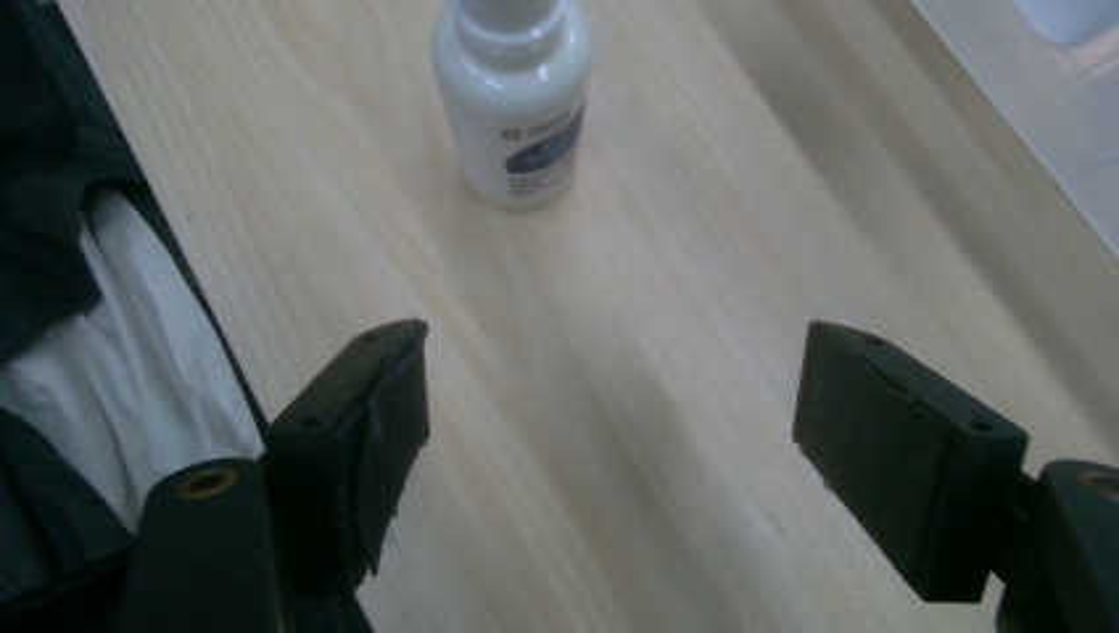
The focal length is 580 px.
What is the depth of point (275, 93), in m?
0.158
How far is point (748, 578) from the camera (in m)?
0.140
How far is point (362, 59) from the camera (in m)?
0.161
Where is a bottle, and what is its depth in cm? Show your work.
Pixel: (513, 109)
Opposite edges: (447, 105), (584, 105)
Size in pixels = 584 - 447 = 137 px
Physical size ≈ 2.7 cm
Distance = focal length · physical size / size in pixels = 580 · 2.7 / 137 = 11.4 cm
